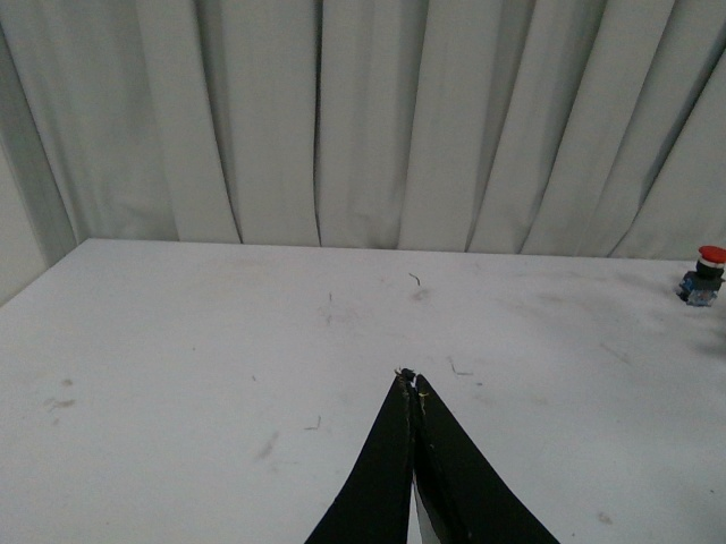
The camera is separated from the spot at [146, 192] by 0.66 m.
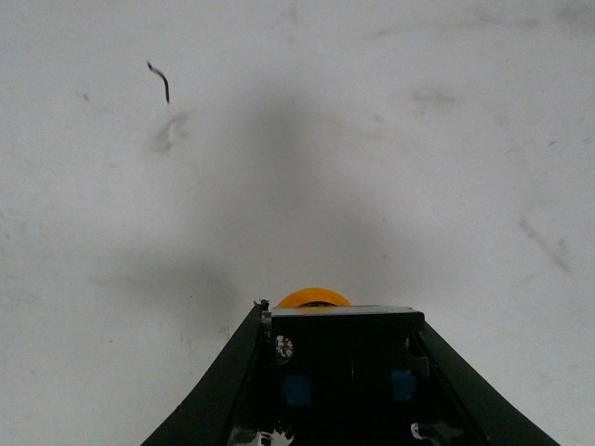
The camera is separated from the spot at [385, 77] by 0.26 m.
